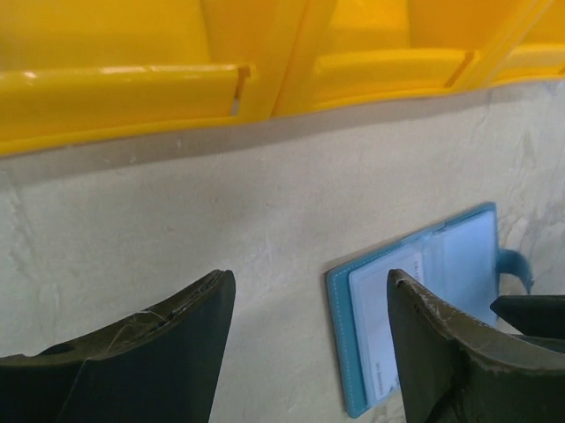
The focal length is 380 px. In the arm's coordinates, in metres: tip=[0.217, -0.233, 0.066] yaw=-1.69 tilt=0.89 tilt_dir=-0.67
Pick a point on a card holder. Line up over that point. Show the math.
Card holder: at (451, 256)
Where the gripper would land: (256, 255)
Error right in the image ≈ 0.143 m
Error up in the image ≈ -0.016 m
Image right, in the arm's axes = (cos(yaw), sin(yaw)) = (cos(-1.69), sin(-1.69)) = (-0.119, -0.993)
Image up, in the arm's axes = (-sin(yaw), cos(yaw)) = (0.993, -0.119)
Move = error right * image right + error up * image up = 0.143 * (-0.119, -0.993) + (-0.016) * (0.993, -0.119) = (-0.033, -0.140) m
New position = tip + move = (0.217, -0.233) + (-0.033, -0.140) = (0.184, -0.373) m
Length of the move = sqrt((-0.033)^2 + (-0.140)^2) = 0.144 m
Lined up before the move (within 0.02 m)? 0.144 >= 0.02, so no
